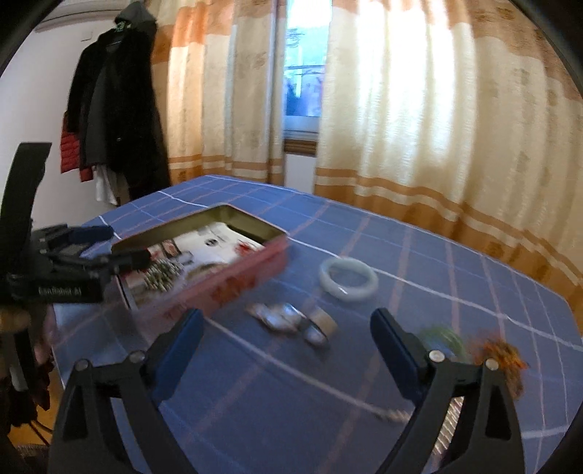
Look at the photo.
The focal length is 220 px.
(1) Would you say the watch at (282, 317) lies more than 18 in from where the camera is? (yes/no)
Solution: no
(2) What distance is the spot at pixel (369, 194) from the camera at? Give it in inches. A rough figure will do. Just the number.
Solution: 28
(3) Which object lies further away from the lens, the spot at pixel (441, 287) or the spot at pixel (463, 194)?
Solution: spot at pixel (463, 194)
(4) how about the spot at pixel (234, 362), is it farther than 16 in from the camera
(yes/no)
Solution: no
